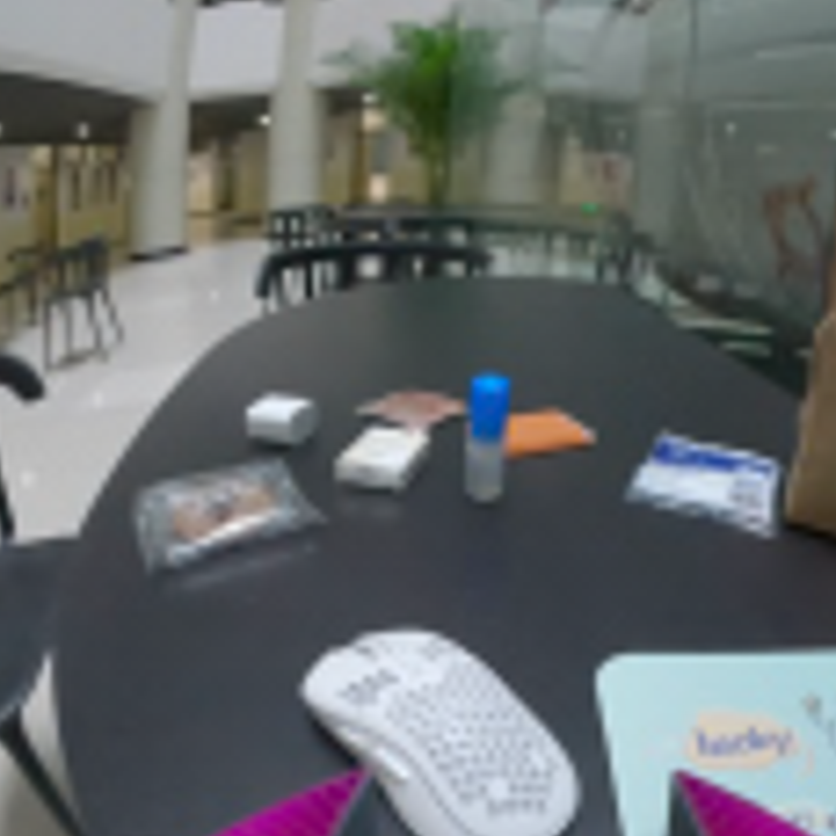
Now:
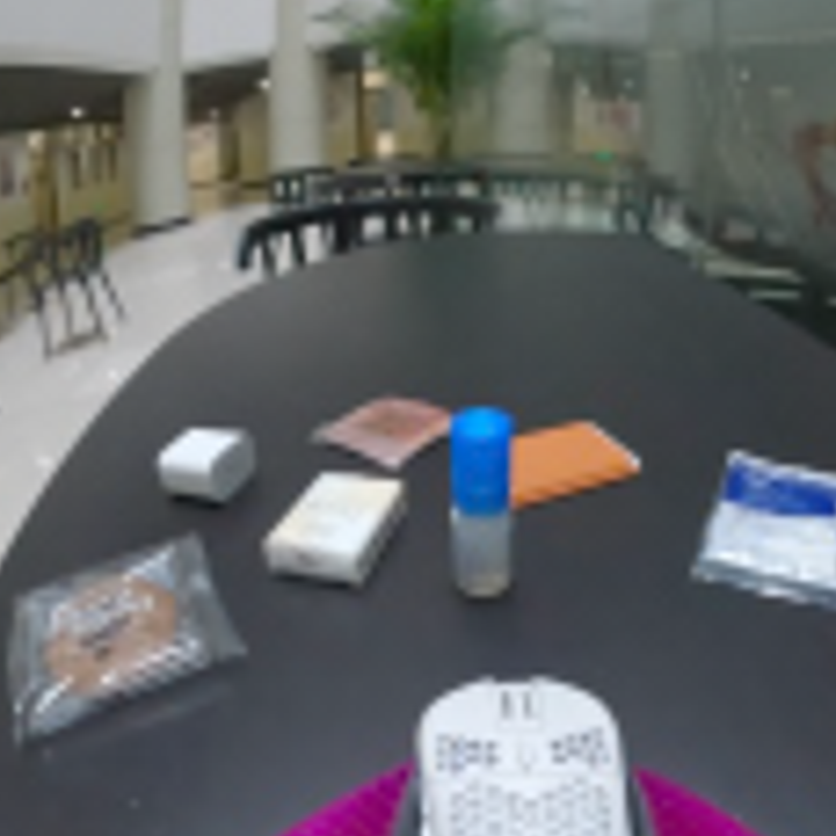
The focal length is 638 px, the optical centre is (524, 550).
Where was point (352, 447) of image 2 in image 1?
[388, 417]
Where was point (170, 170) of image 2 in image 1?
[170, 198]
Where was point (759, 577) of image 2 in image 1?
[670, 500]
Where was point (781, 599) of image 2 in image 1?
[684, 514]
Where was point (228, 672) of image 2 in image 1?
[315, 534]
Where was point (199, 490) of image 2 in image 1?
[277, 436]
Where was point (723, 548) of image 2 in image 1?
[646, 484]
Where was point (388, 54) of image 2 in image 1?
[389, 97]
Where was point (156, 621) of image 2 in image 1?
[260, 500]
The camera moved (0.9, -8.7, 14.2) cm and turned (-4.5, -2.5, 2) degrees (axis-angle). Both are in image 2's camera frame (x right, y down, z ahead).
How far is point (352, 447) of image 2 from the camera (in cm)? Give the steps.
In image 1: (388, 417)
Lens distortion: small
Without the rotation = (388, 417) rotated by (4.5, 2.5, -2) degrees = (409, 370)
Disparity in y = 370 - 447 = -77 px
Pixels from centre = 370 - 550 = -180 px
Depth = (focal length * move down - pixels from centre * move ahead) / disparity = (638 * (-8.7) - (-180) * 14.2) / (-77) = (-5550.6 - (-2556)) / (-77) = -2994.6 / (-77) = 38.9 cm
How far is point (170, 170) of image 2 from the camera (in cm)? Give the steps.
In image 1: (170, 198)
Lens distortion: too large to triangulate
Estimated depth ~ 542.6 cm
